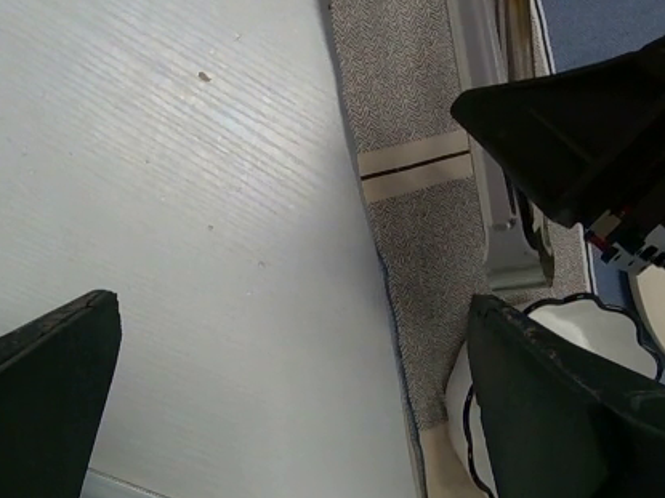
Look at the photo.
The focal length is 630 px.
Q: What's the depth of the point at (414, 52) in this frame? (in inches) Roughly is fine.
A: ~15 in
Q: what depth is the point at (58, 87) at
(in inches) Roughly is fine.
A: ~12 in
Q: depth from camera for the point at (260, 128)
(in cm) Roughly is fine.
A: ~34 cm
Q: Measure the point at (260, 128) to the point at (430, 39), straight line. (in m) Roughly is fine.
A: ~0.12 m
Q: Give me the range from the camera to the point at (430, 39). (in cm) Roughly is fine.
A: ~37 cm
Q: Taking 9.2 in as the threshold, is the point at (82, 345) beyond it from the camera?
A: no
